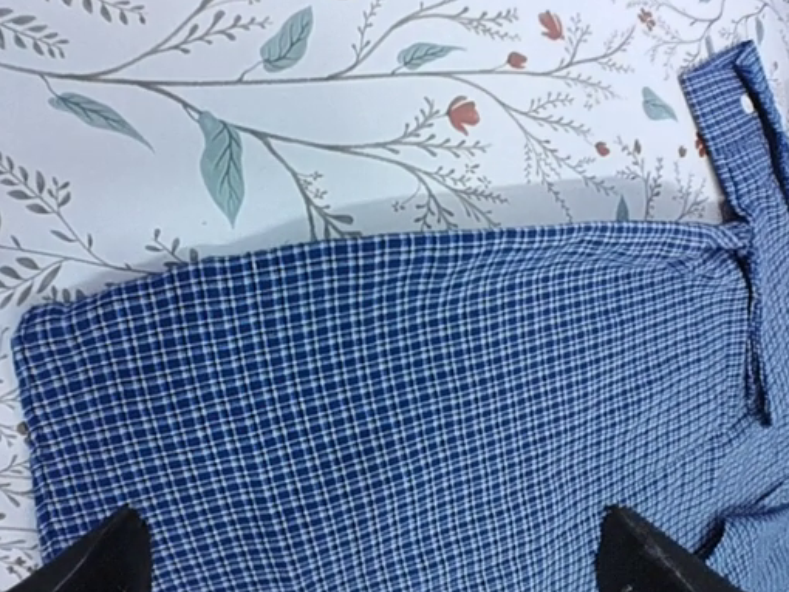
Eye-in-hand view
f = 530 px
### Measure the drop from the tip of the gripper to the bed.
The drop is 3.8 inches.

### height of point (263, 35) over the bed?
It's 0.0 inches up.

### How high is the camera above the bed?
It's 7.2 inches up.

